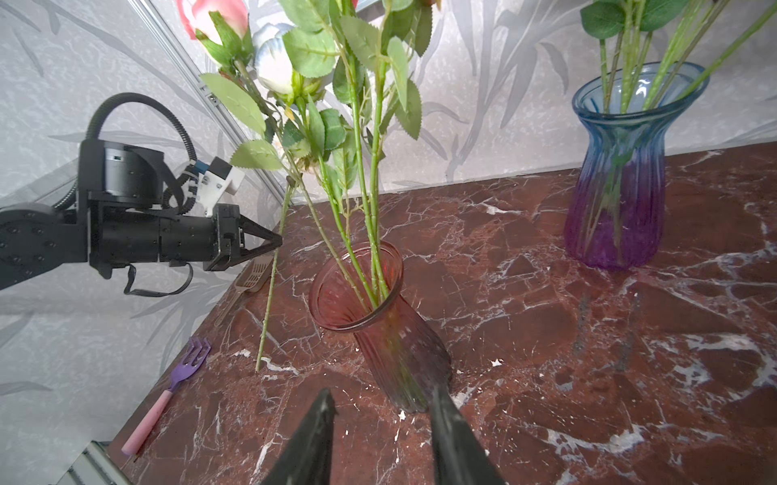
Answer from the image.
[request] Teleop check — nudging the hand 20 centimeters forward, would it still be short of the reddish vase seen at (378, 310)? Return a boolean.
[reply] False
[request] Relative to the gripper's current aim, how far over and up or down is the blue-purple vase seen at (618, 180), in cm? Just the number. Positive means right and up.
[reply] (28.1, 0.8)
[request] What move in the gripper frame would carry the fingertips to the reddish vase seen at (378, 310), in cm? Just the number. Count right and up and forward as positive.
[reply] (0.3, -6.0, 11.8)
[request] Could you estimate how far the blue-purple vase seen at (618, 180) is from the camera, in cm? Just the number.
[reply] 31.5
